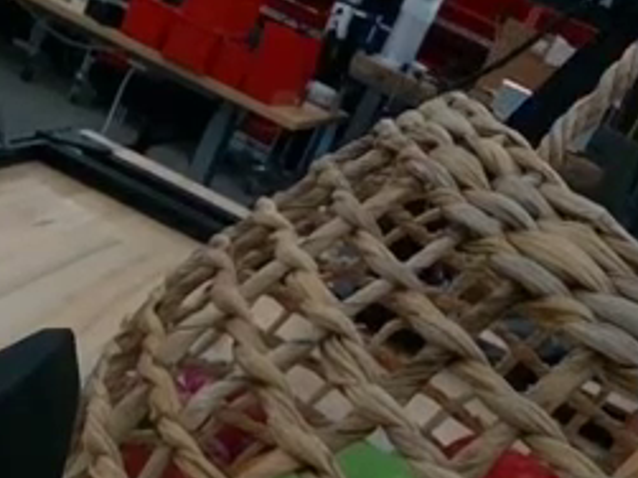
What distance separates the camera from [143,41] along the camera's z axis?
7.566 ft

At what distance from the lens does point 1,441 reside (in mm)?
84

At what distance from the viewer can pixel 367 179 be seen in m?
0.21

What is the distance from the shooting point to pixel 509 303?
0.18m

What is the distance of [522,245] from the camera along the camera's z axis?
0.18m

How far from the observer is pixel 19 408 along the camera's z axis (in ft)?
0.29

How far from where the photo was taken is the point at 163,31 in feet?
7.53

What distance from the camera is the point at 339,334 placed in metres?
0.17

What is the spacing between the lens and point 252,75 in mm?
2328
